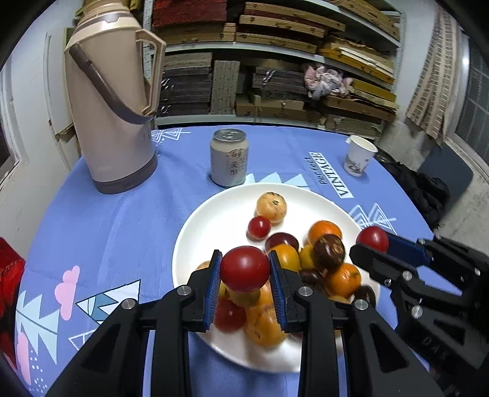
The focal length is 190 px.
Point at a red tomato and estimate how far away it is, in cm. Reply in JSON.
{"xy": [245, 266], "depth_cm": 10.0}
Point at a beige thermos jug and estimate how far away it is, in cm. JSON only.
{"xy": [112, 101], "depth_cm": 18.7}
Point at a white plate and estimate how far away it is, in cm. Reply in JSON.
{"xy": [218, 225], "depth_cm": 25.0}
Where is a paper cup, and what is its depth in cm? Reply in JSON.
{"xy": [362, 151], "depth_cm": 34.9}
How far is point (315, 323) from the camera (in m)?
0.057
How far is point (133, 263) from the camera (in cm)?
21.2
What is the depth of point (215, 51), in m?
0.882
